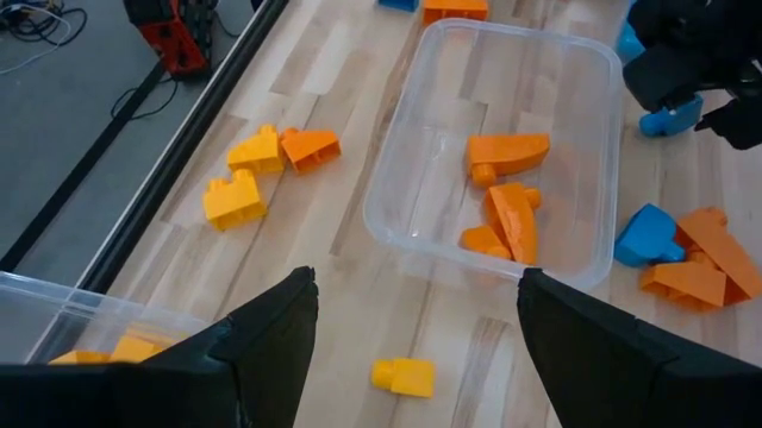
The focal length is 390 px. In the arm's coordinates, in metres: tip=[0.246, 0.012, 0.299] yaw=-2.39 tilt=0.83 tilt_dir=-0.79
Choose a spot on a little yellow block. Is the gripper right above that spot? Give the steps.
Little yellow block: at (403, 377)
Where the gripper would land: (405, 376)
Gap right in the image ≈ -0.002 m
Gap up in the image ≈ -0.001 m
Image right, in the arm's axes = (cos(yaw), sin(yaw)) = (cos(-2.39), sin(-2.39)) = (-0.731, -0.683)
Image up, in the arm's axes = (-sin(yaw), cos(yaw)) = (0.683, -0.731)
Move = gap right × image right + gap up × image up = -0.002 × (-0.731, -0.683) + (-0.001) × (0.683, -0.731) = (0.001, 0.002) m
Goal = tip + move = (0.246, 0.012) + (0.001, 0.002) = (0.247, 0.014) m
Distance to move = √(0.001² + 0.002²) = 0.002 m
Lined up (within 0.02 m)? 0.002 < 0.02, so yes
